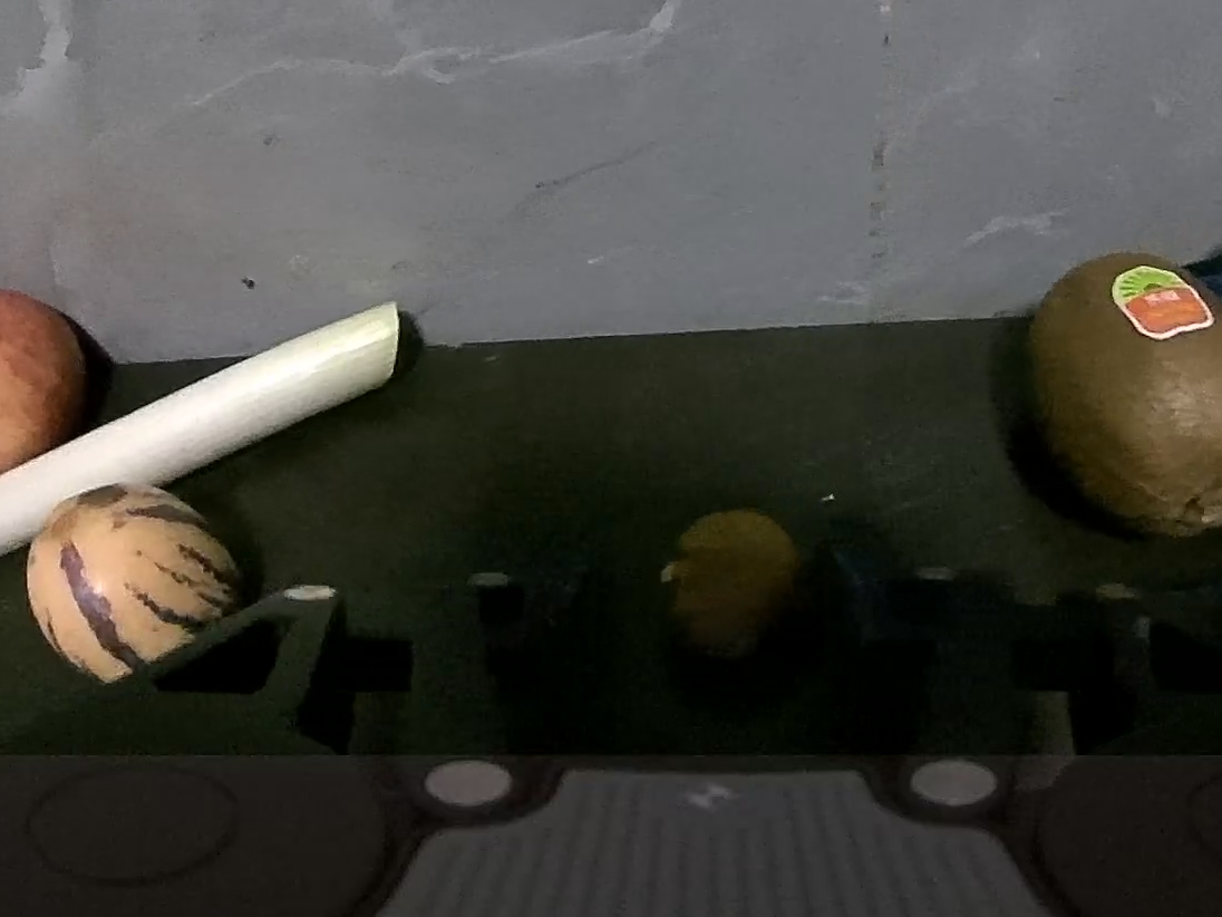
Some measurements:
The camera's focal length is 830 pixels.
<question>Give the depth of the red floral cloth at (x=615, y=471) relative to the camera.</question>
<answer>no red floral cloth in view</answer>
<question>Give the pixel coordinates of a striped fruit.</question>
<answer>(x=131, y=579)</answer>
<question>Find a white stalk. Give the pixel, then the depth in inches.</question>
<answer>(x=136, y=440), 7.0 in</answer>
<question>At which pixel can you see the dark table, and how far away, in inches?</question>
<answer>(x=537, y=417), 7.8 in</answer>
